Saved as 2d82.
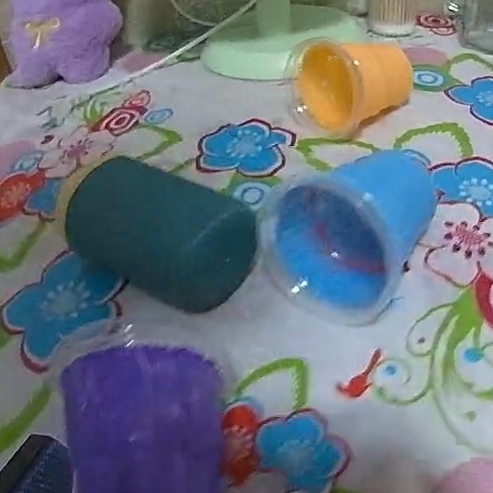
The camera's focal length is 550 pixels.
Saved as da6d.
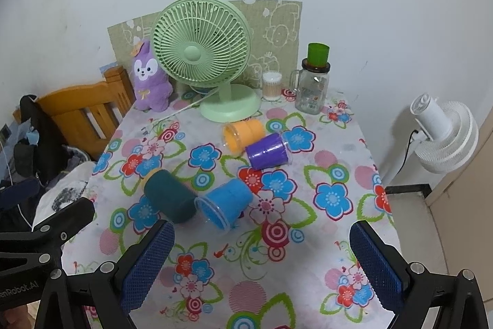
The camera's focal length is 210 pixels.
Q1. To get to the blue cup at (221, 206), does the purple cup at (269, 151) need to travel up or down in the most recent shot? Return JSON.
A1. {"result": "down"}

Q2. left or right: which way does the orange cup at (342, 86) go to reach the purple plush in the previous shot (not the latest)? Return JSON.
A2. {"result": "left"}

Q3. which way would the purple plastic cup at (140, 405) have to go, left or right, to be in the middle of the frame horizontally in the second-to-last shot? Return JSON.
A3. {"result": "right"}

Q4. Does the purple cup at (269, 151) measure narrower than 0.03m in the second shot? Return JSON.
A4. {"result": false}

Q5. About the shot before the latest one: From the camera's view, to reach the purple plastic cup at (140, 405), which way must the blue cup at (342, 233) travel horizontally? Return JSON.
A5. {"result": "left"}

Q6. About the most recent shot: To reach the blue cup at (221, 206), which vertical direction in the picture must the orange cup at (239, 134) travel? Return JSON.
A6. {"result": "down"}

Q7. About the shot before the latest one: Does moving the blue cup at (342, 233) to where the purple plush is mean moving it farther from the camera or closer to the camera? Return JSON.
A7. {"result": "farther"}

